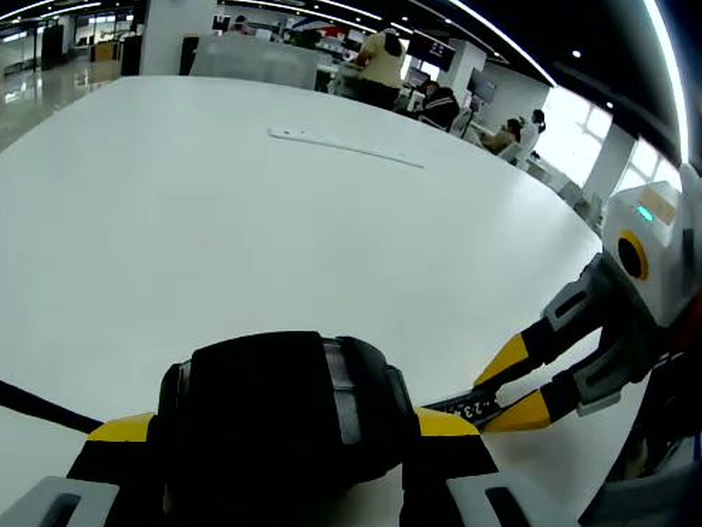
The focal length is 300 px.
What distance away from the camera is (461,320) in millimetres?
239

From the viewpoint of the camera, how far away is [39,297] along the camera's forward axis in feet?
0.383

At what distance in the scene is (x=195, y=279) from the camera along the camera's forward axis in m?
0.181

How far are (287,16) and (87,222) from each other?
260.19 inches

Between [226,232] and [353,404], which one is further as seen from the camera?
[226,232]

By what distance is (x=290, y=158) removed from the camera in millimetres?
367

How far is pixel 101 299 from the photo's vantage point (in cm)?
14.1

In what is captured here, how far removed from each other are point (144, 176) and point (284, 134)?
0.796ft

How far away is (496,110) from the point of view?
5.409m

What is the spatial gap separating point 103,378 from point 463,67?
277.39 inches

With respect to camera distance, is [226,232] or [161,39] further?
[161,39]

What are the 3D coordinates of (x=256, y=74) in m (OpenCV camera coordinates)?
(-0.315, -0.698, 0.908)

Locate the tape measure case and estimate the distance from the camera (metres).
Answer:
(277, 426), 0.061 metres

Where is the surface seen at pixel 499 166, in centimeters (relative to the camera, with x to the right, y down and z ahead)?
(49.0, -30.5, 85.6)

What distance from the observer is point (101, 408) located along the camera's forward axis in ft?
0.324

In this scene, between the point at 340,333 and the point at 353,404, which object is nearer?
the point at 353,404

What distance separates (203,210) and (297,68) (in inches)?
38.42

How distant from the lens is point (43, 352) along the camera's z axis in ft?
0.320
